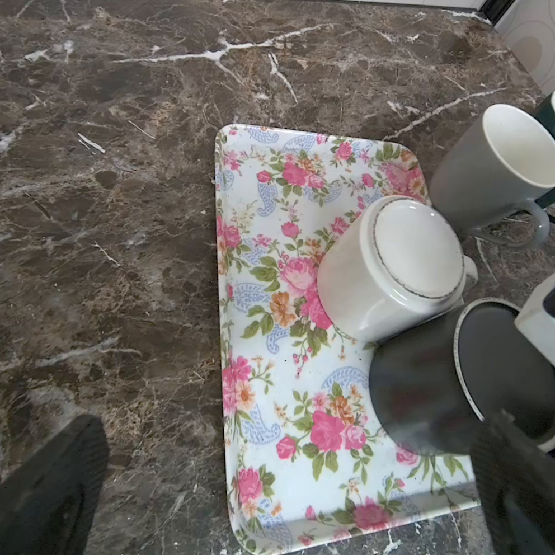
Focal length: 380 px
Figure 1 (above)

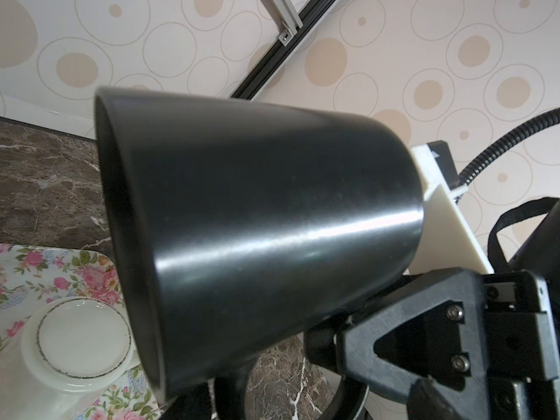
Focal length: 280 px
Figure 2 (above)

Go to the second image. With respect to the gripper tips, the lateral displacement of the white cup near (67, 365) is 18 cm left.
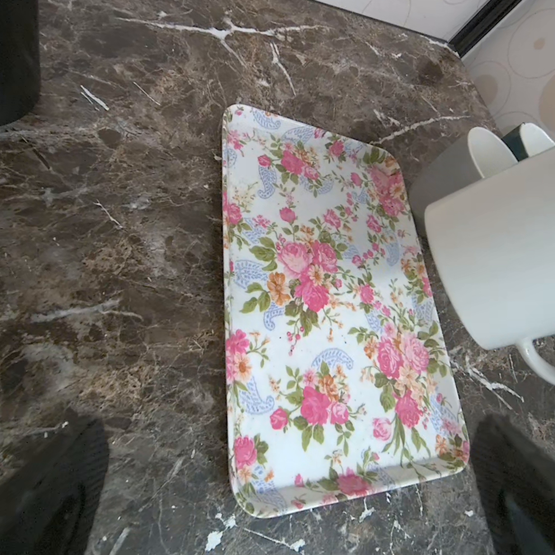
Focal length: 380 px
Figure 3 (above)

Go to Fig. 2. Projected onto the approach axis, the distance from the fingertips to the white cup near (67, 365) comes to 9 cm.
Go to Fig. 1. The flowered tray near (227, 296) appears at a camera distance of 28 cm.
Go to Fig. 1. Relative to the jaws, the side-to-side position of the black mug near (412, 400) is 8 cm right.
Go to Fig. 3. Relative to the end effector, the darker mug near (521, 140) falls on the right.
